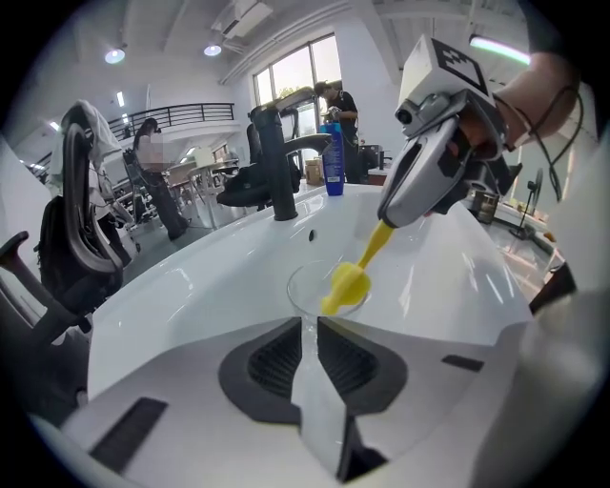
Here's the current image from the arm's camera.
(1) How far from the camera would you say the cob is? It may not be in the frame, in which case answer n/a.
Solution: n/a
